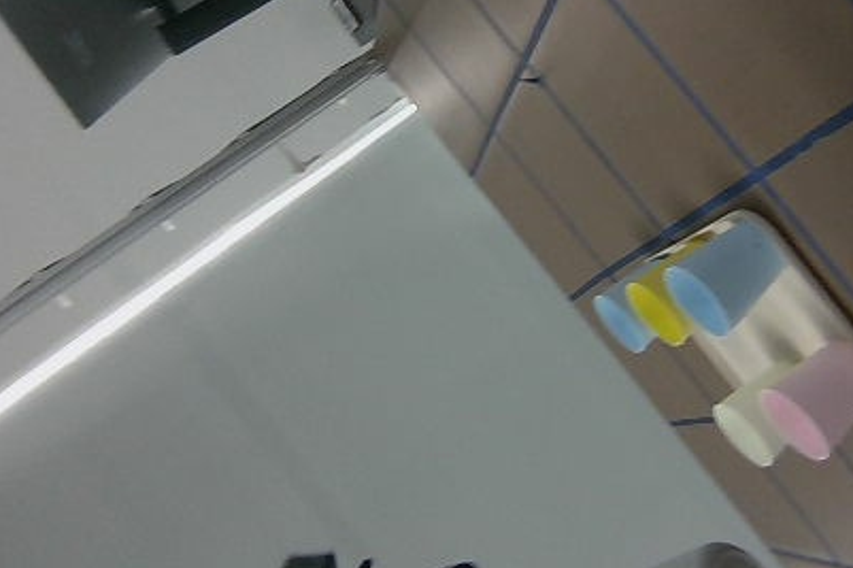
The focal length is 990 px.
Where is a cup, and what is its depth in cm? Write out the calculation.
Pixel: (724, 277)
Opposite edges: (683, 311), (777, 245)
Apparent size = sqrt((777 - 683)^2 + (311 - 245)^2) = 115 px
Physical size ≈ 9.9 cm
Distance = focal length * physical size / apparent size = 990 * 9.9 / 115 = 85.2 cm
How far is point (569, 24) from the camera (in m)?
0.915
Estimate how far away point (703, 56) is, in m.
0.764
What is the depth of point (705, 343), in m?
1.140
